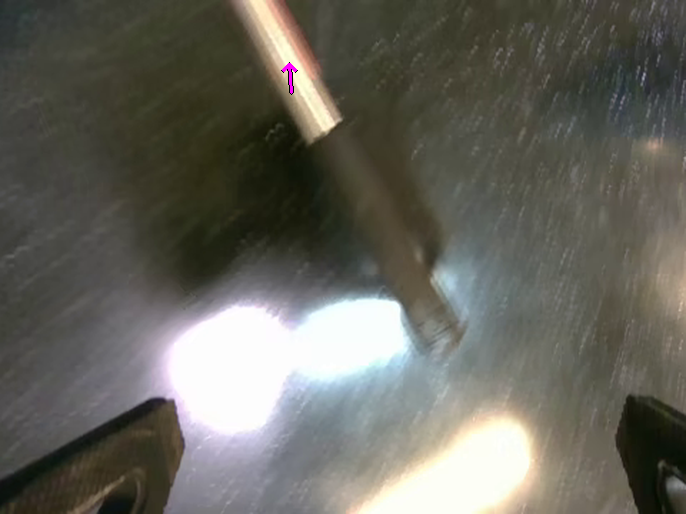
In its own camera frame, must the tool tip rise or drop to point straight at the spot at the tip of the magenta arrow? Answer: Up
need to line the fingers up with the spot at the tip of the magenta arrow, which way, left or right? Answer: Left
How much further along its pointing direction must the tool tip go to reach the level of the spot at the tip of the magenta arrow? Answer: 78 mm
